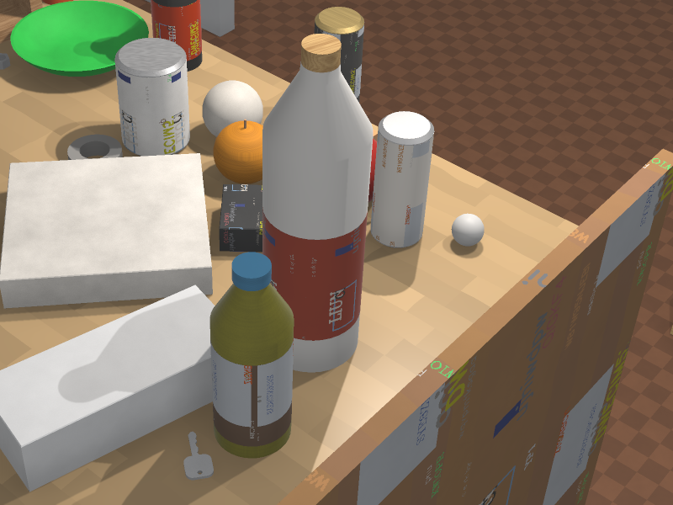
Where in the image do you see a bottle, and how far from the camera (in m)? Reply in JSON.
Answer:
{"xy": [318, 204], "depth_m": 0.967}

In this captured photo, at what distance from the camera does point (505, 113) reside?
295.5 centimetres

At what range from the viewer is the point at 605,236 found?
1.076m

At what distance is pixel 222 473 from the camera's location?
1002 mm

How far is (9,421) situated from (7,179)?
1.293 feet

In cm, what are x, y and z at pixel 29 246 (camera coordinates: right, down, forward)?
(-28.9, -0.6, 115.1)

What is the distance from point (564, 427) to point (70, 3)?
783mm

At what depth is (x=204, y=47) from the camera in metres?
1.497

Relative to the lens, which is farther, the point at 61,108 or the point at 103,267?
the point at 61,108

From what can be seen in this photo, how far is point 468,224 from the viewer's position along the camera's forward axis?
1.211 m

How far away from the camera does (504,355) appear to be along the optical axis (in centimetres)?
100.4

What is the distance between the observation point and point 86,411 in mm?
972

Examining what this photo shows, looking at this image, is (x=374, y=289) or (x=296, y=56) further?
(x=296, y=56)

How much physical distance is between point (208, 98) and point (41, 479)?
496 millimetres

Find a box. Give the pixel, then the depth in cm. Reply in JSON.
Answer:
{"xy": [104, 231], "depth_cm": 117.2}

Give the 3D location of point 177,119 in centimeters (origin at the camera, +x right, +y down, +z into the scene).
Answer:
(-16.9, -14.2, 129.9)

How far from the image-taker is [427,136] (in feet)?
3.759

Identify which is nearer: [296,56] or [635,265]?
[635,265]

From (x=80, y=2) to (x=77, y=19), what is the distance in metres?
0.022
